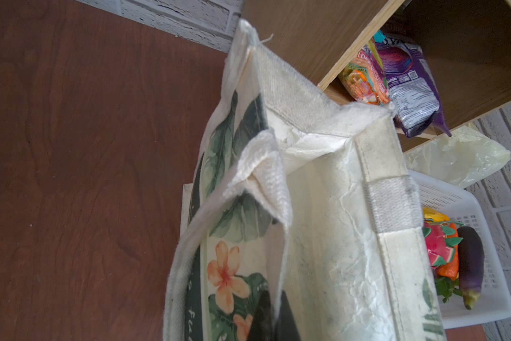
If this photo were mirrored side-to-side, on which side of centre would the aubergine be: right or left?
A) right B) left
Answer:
B
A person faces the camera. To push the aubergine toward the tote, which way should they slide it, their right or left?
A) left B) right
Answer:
B
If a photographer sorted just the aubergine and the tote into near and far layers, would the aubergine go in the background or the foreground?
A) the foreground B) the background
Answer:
B
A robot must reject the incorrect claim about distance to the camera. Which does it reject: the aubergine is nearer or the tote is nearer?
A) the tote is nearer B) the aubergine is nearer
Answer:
B
